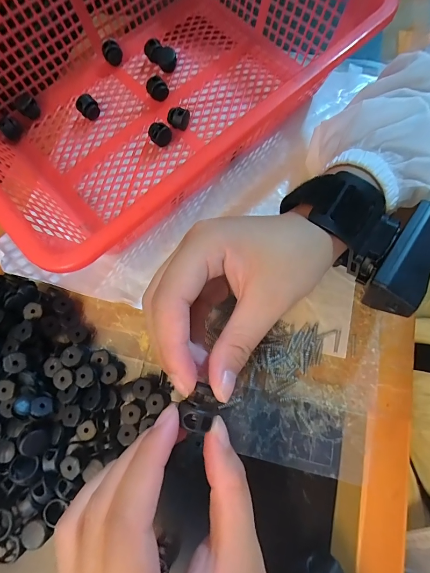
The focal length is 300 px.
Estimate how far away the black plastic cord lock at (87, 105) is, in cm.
26.4
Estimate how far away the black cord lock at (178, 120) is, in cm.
25.9
